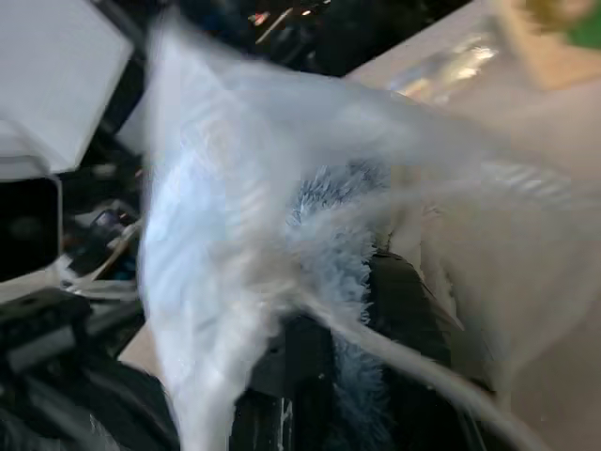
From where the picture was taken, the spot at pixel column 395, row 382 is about 5.7 centimetres away.
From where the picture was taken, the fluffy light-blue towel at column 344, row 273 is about 6.4 centimetres away.
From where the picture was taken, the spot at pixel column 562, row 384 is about 12.1 centimetres away.
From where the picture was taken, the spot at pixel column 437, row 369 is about 5.6 centimetres away.
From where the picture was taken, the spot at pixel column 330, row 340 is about 6.2 centimetres away.
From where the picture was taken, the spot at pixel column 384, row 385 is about 5.8 centimetres away.
